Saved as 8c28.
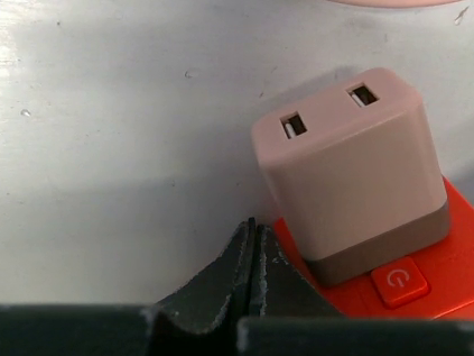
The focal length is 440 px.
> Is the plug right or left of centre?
right
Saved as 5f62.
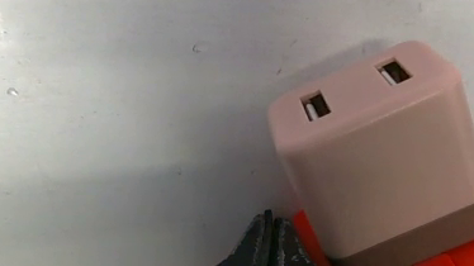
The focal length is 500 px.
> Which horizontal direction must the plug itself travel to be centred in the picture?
left
